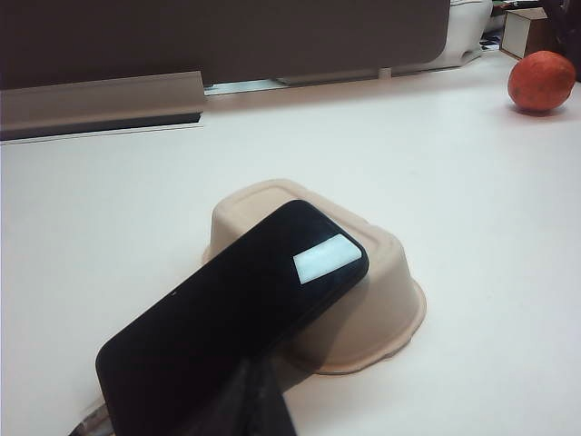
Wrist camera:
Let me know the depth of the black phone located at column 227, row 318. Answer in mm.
About 233 mm from the camera.
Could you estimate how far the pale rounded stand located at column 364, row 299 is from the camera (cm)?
I'd say 24.6 cm.
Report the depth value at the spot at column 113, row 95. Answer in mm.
It's 708 mm away.
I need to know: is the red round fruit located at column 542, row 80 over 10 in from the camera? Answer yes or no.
Yes
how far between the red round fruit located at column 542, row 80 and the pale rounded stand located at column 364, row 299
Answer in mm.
Just about 466 mm.
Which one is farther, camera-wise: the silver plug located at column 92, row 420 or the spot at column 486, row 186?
The spot at column 486, row 186, I'd say.
